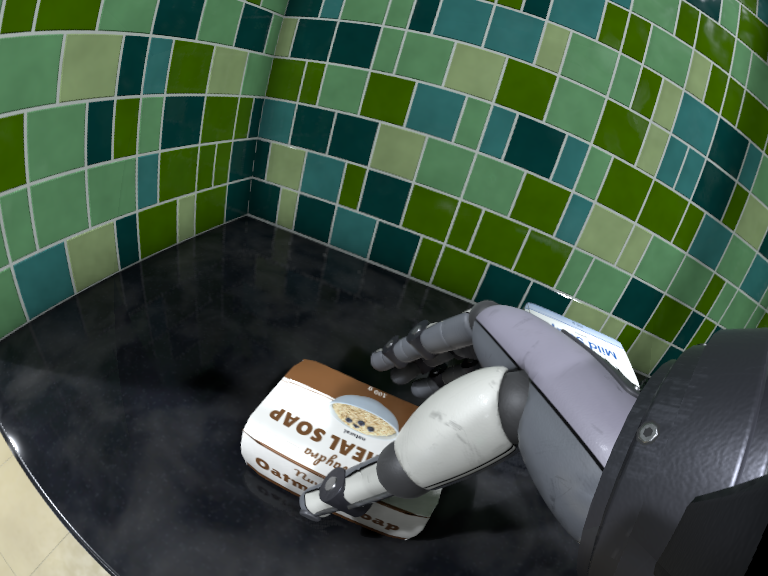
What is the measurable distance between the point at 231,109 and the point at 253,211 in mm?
137

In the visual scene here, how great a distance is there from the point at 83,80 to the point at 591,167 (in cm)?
41.1

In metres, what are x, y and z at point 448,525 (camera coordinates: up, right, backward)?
(-0.121, 0.033, -0.145)

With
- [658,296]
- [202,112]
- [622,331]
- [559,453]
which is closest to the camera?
[559,453]

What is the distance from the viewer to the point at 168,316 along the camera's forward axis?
21.7cm

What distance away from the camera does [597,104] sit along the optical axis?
236 millimetres

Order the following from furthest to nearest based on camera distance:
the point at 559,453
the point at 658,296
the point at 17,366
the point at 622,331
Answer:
the point at 622,331 → the point at 658,296 → the point at 17,366 → the point at 559,453

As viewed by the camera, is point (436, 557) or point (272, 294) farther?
point (272, 294)

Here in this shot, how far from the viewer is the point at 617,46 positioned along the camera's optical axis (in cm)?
20.4

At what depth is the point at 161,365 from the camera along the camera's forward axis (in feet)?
0.59

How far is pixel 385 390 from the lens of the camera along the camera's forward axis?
220 mm

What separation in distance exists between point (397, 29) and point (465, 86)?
88 millimetres

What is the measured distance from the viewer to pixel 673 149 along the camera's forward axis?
0.732 feet

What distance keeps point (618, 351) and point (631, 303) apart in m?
0.13

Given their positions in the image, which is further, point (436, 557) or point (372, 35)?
point (372, 35)

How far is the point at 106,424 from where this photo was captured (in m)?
0.13

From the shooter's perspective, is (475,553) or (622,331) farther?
(622,331)

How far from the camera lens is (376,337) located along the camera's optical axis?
10.46 inches

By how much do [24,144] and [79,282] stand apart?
0.395 ft

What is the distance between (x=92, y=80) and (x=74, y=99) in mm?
18

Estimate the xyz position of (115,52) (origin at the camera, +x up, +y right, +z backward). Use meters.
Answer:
(0.164, -0.186, -0.146)

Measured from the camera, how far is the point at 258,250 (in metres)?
0.33

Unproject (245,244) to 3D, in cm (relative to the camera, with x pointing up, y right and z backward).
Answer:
(4.5, -14.5, -33.7)
